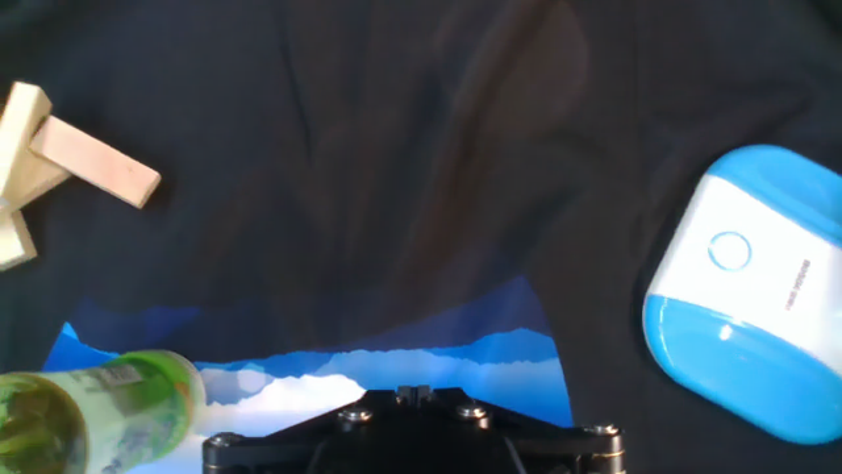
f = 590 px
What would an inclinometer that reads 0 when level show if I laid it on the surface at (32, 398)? Around 67°.
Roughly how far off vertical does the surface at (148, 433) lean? Around 1°.
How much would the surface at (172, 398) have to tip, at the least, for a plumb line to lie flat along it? Around 1°.
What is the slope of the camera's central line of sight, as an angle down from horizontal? Around 83°.
